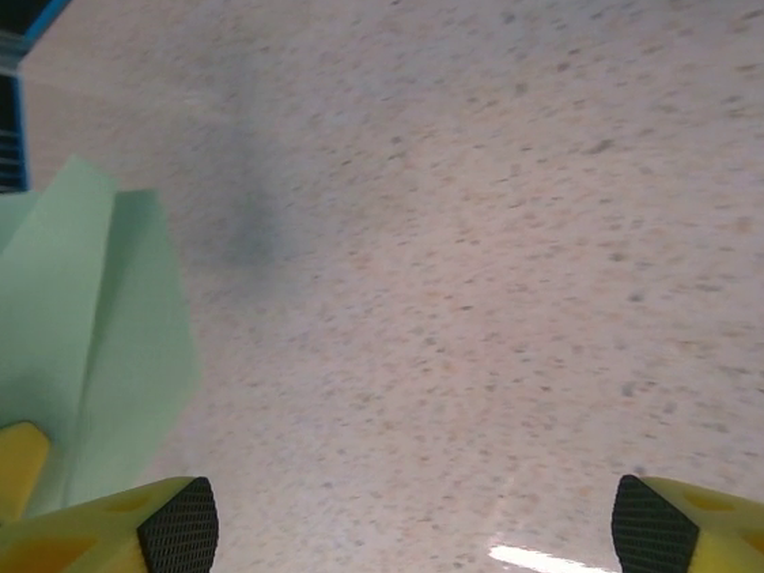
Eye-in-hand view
### left or right for the mint-green paper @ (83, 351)
Left

### The mint-green paper — how far ahead of the fingertips along the approach axis? Measure in inches.
~5.0 inches

